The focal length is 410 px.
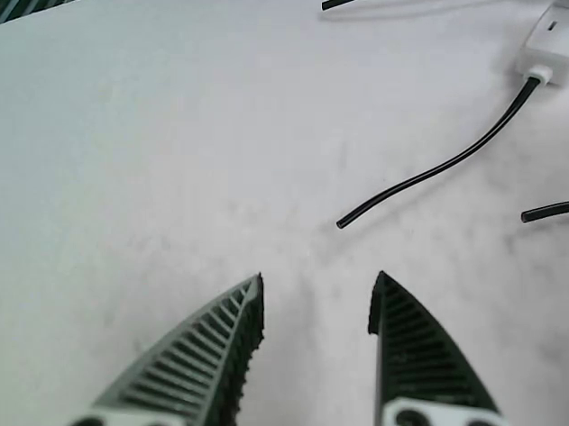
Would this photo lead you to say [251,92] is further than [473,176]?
Yes

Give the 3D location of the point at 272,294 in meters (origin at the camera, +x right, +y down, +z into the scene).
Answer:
(-0.005, 0.034, 0.172)

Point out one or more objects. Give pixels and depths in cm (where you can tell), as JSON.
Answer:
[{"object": "white connector", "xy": [538, 69], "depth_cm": 18.6}, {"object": "loose black cord", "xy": [430, 172]}]

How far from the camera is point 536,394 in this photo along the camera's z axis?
0.137 metres

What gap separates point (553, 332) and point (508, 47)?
13.2cm

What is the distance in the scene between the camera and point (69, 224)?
0.215 m

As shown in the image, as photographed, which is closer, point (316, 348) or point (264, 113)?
point (316, 348)

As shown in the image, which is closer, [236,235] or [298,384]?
[298,384]

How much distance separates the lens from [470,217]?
167mm

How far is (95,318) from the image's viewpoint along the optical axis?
0.187 meters

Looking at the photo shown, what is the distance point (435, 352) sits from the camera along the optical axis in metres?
0.093

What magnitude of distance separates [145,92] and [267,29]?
81mm

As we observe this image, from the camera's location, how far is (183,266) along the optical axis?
0.188 metres

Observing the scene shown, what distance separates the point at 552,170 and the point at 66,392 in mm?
221

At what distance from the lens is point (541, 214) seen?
0.511 ft

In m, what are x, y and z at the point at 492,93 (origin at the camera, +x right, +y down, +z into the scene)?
(0.094, -0.054, 0.188)

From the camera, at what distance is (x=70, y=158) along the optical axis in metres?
0.238

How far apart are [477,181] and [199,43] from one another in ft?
0.580
